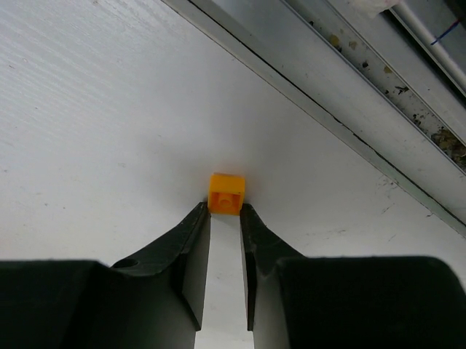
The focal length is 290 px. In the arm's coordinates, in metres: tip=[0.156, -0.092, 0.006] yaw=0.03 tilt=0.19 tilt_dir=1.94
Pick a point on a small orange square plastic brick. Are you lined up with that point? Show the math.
Small orange square plastic brick: pixel (226, 200)
Going straight down, the gripper lands at: (223, 209)
Offset right in the picture ≈ 0.002 m
Offset up in the picture ≈ 0.013 m
Picture right, in the arm's axes = (cos(yaw), sin(yaw)) = (cos(0.03), sin(0.03)) = (1.000, 0.030)
Picture up, in the arm's axes = (-sin(yaw), cos(yaw)) = (-0.030, 1.000)
Move = offset right × picture right + offset up × picture up = 0.002 × (1.000, 0.030) + 0.013 × (-0.030, 1.000) = (0.002, 0.013) m
Target = tip + move = (0.156, -0.092) + (0.002, 0.013) = (0.158, -0.079) m
Distance to move = √(0.002² + 0.013²) = 0.013 m
Lined up (within 0.02 m)? 0.013 < 0.02, so yes
